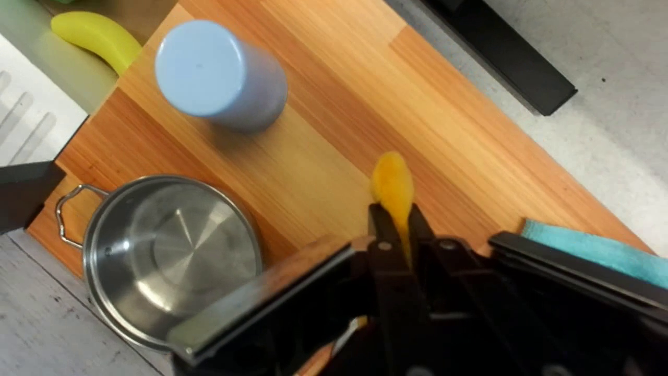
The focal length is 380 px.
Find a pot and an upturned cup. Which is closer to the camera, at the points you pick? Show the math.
Pot: at (173, 256), depth: about 22.5 cm
Upturned cup: at (218, 75), depth: about 16.0 cm
Depths: 16.0 < 22.5
Closer to the camera: upturned cup
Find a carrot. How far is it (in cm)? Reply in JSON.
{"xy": [392, 179], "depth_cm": 17.7}
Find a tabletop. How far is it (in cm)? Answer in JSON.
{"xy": [312, 161], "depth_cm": 23.1}
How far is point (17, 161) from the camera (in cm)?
24.6
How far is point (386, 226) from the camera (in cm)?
14.7
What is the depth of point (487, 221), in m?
0.23
